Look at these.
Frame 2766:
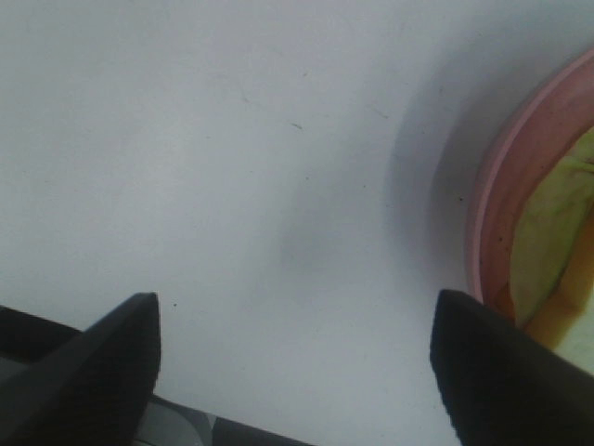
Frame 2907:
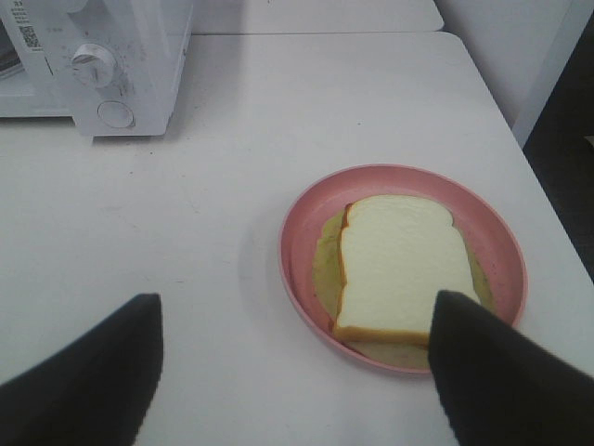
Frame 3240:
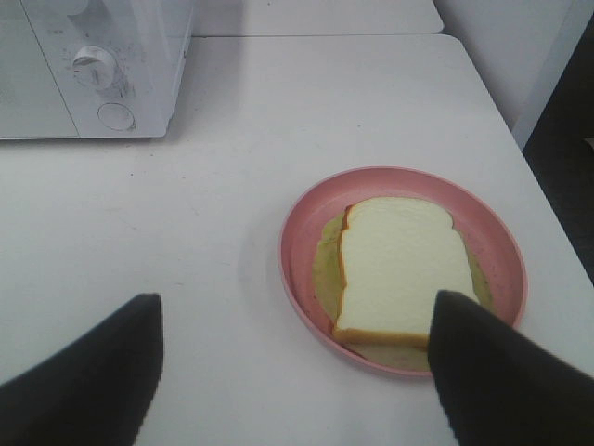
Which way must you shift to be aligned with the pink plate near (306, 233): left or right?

Right.

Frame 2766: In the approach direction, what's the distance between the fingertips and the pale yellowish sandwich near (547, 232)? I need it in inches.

4 in.

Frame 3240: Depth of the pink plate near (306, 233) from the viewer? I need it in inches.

17 in.

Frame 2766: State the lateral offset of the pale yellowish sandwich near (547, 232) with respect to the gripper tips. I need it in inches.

5 in right.

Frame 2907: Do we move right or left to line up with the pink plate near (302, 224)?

Right.

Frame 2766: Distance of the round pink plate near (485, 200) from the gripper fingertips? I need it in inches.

5 in.

